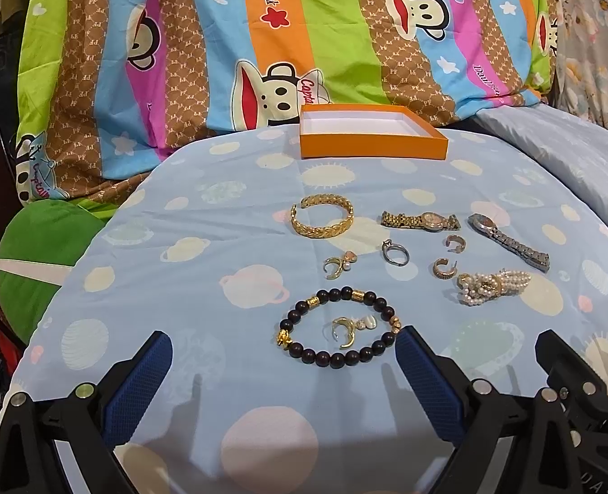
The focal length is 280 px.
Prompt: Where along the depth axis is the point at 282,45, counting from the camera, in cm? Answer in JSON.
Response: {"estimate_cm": 49.2}

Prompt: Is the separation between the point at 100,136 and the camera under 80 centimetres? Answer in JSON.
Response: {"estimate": true}

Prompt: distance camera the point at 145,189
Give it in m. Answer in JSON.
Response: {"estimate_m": 0.329}

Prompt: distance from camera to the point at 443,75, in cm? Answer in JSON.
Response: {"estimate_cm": 52.7}

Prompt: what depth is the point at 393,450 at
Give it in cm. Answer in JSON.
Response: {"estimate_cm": 10.2}

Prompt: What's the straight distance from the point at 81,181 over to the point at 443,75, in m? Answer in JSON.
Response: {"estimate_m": 0.876}

